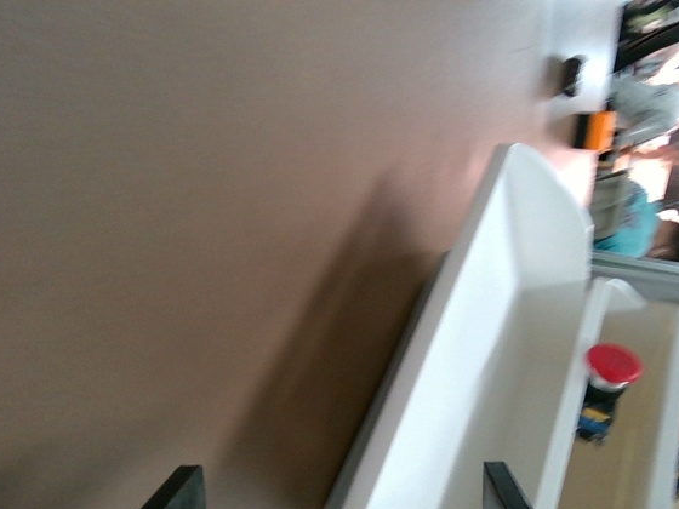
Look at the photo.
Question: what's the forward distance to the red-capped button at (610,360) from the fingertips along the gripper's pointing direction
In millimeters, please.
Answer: approx. 180 millimeters

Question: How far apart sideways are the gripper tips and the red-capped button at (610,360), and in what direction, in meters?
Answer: right by 0.182 meters

